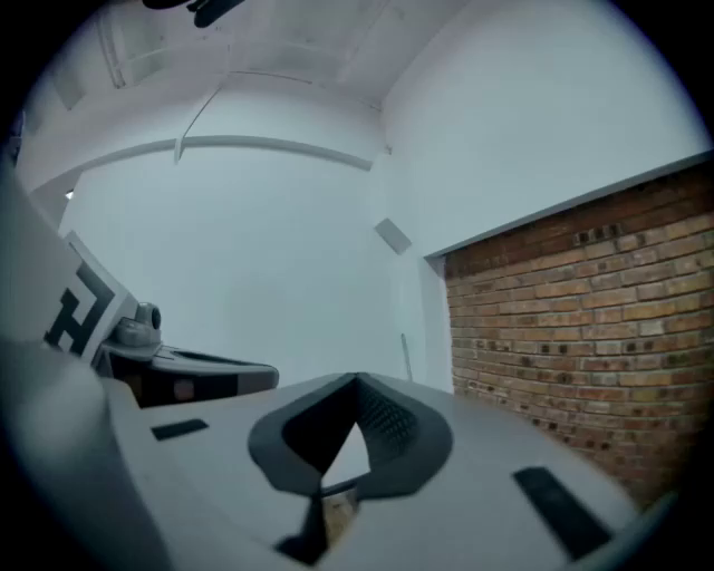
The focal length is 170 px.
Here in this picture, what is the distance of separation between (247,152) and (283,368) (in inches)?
45.53

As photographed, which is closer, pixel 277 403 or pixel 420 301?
pixel 277 403

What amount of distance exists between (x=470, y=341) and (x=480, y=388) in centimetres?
26.0

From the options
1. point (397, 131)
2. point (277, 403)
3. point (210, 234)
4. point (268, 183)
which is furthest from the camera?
point (397, 131)

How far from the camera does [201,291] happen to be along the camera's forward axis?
1.816 ft

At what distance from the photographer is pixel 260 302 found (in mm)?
662

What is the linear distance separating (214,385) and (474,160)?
1013mm

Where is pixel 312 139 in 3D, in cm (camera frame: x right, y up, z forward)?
(-27.2, 87.4, 80.6)

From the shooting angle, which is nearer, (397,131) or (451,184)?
(451,184)

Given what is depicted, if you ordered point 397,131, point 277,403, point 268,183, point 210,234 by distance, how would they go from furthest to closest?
point 397,131 → point 268,183 → point 210,234 → point 277,403

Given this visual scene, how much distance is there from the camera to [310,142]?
79.9cm

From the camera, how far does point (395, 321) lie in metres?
0.945

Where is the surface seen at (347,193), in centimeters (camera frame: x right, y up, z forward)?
(-6.4, 55.2, 93.4)

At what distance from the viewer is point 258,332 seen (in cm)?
64.0

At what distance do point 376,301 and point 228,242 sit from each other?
78.6cm

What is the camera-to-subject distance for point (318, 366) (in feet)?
2.374

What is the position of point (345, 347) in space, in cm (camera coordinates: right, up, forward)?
(-6.4, -30.5, 79.5)

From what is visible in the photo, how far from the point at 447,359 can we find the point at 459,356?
0.253 feet

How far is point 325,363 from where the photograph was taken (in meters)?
0.739

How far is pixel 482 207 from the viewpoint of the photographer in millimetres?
580

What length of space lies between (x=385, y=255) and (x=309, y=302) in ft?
1.691

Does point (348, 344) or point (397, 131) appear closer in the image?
point (348, 344)

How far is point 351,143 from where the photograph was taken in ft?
3.048
